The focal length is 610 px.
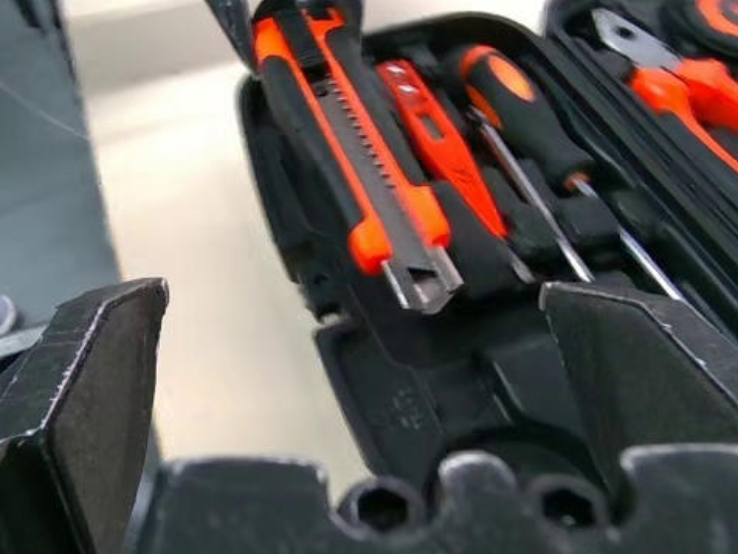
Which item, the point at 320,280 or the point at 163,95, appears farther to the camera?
the point at 163,95

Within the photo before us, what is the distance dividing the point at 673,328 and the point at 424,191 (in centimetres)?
13.0

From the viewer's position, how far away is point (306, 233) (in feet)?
0.705

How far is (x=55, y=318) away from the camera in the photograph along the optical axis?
2.77 inches

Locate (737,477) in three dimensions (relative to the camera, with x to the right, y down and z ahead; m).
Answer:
(0.030, 0.016, 0.053)

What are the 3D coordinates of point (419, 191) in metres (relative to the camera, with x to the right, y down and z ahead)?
(0.016, -0.027, 0.199)

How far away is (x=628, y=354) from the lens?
0.081 meters

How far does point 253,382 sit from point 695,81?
21.6 cm

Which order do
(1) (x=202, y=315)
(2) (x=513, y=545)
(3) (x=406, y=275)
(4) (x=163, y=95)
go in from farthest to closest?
(4) (x=163, y=95)
(1) (x=202, y=315)
(3) (x=406, y=275)
(2) (x=513, y=545)

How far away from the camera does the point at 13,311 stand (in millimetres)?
1020

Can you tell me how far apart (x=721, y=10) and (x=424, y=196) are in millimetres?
197

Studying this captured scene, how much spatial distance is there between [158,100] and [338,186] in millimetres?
143

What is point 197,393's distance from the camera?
0.673 feet

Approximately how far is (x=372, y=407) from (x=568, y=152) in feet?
0.431

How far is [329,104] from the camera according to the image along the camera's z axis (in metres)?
0.215

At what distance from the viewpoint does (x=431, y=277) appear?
18.8 centimetres

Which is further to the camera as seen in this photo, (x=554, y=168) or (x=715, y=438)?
(x=554, y=168)

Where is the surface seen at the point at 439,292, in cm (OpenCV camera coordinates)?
(2.1, 0.4, 18.5)

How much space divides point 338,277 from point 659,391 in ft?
0.453

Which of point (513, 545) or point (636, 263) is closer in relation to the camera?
point (513, 545)

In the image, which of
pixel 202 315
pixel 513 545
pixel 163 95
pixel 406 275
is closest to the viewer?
pixel 513 545

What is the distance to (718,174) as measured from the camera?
0.770 ft

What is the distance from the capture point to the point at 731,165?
23.7cm
